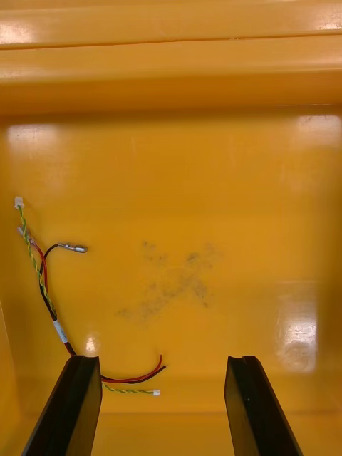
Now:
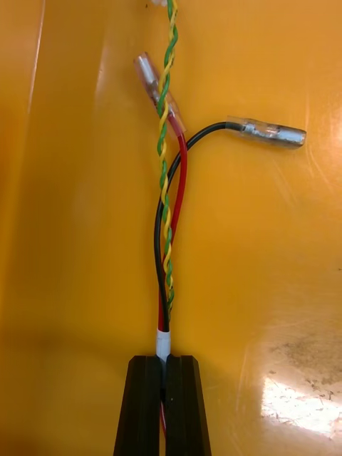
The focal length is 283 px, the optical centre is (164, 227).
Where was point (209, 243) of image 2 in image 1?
[72, 282]
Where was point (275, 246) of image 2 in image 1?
[96, 276]
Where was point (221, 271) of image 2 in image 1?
[81, 290]
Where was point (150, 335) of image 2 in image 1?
[66, 322]
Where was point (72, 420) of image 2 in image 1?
[50, 365]
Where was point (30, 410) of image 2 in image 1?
[32, 365]
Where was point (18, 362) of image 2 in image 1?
[20, 346]
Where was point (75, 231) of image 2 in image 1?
[23, 291]
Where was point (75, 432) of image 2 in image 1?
[53, 369]
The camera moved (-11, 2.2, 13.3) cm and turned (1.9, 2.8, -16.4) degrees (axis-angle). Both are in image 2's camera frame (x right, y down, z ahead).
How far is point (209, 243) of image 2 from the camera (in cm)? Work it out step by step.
In image 1: (72, 282)
Lens distortion: small
Corrected for the turn = (72, 282) rotated by (-1.9, -2.8, 16.4) degrees = (43, 262)
Shift in x = 43 - 209 = -166 px
Pixels from centre = 43 - 164 = -121 px
Depth = (focal length * move right - pixels from centre * move ahead) / shift = (283 * (-11) - (-121) * 13.3) / (-166) = (-3113 - (-1609.3)) / (-166) = -1503.7 / (-166) = 9.1 cm
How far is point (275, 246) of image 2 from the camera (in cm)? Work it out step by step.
In image 1: (96, 276)
Lens distortion: small
Corrected for the turn = (96, 276) rotated by (-1.9, -2.8, 16.4) degrees = (68, 263)
Shift in x = 68 - 275 = -207 px
Pixels from centre = 68 - 164 = -96 px
Depth = (focal length * move right - pixels from centre * move ahead) / shift = (283 * (-11) - (-96) * 13.3) / (-207) = (-3113 - (-1276.8)) / (-207) = -1836.2 / (-207) = 8.9 cm
